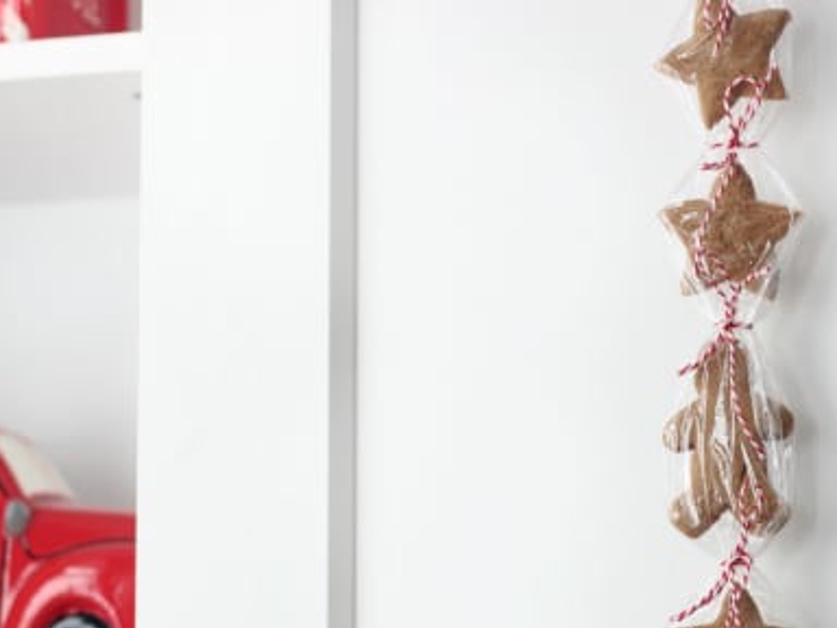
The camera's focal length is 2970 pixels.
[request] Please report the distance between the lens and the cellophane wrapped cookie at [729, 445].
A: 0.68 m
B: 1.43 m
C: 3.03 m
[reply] B: 1.43 m
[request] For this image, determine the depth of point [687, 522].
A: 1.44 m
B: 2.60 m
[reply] A: 1.44 m
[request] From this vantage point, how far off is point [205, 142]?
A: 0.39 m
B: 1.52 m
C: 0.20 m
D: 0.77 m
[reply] B: 1.52 m
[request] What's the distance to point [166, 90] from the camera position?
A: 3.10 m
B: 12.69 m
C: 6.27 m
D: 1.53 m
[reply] D: 1.53 m
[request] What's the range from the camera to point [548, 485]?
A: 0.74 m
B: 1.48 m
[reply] B: 1.48 m
